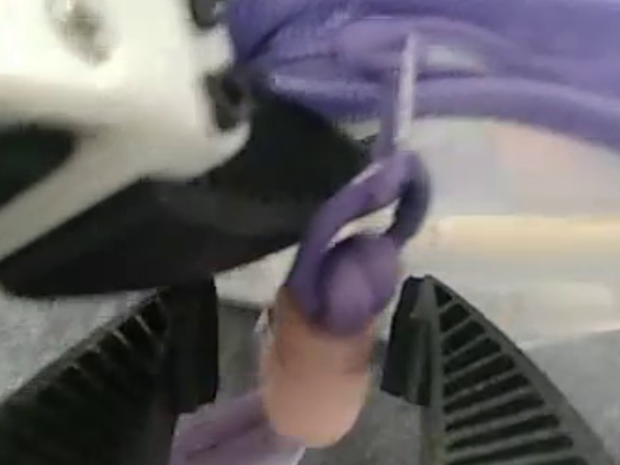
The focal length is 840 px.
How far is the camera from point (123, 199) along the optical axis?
0.089 meters

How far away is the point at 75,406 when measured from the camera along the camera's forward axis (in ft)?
0.336

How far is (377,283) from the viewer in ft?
0.407

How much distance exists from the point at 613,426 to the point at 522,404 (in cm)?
24.4

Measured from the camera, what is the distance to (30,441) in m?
0.095

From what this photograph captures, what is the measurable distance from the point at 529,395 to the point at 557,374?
23.8 centimetres

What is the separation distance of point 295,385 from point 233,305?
0.171 metres

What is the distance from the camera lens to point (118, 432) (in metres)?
0.100

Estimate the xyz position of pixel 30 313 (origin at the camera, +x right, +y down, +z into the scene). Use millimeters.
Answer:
(-92, 27, 279)

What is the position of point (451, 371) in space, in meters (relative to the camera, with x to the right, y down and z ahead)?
(0.018, 0.018, 0.112)

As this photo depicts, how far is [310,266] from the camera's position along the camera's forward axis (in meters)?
0.125

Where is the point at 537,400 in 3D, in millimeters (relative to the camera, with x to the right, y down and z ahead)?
(28, 20, 105)

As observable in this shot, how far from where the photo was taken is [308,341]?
0.128 metres

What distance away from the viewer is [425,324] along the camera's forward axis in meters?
0.122

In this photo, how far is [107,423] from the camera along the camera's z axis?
10.1 centimetres
